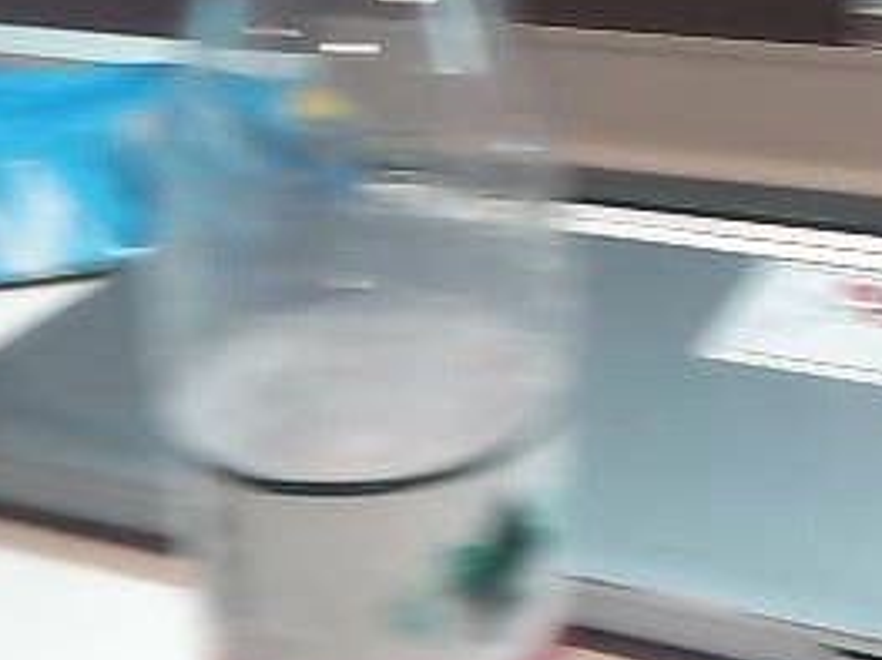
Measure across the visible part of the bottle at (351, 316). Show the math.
True span ≈ 6.1 cm
Endpoints: (159, 316), (568, 316)
Apparent span = 568 - 159 = 409 px
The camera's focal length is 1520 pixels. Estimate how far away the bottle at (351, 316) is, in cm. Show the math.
Depth = focal length * true span / apparent span = 1520 * 6.1 / 409 = 22.7 cm
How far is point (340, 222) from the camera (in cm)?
20.5
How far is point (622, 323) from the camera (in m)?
0.51
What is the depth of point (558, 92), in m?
0.75
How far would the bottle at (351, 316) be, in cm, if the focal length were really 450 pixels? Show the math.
Depth = focal length * true span / apparent span = 450 * 6.1 / 409 = 6.7 cm
